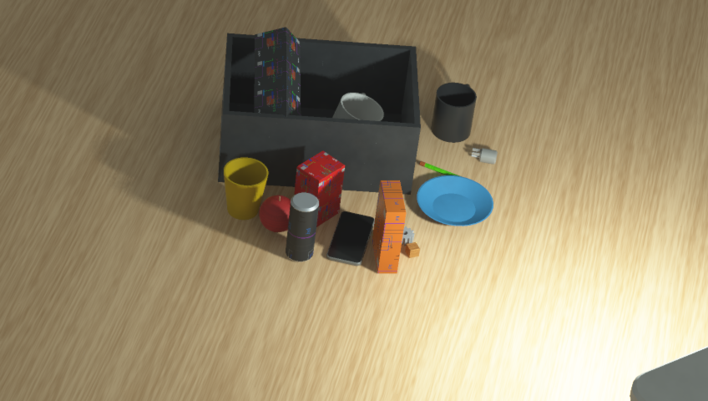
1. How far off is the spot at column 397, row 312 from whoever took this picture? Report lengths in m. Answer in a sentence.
The camera sees the spot at column 397, row 312 at a depth of 3.92 m.
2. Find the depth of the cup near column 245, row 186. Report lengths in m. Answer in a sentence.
The cup near column 245, row 186 is at a depth of 4.00 m.
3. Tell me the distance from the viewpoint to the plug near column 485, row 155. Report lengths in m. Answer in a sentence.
Looking through the camera, the plug near column 485, row 155 is about 4.26 m away.
